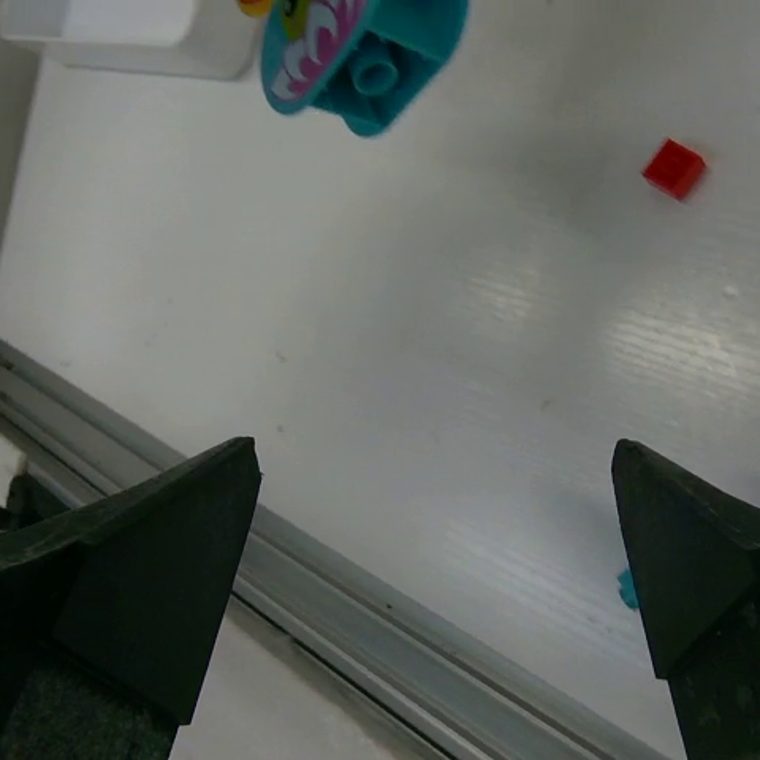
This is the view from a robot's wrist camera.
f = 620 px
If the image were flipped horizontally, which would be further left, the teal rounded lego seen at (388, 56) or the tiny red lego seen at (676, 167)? The tiny red lego.
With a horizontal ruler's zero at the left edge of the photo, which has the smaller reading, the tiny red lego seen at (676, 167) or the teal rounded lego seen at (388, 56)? The teal rounded lego.
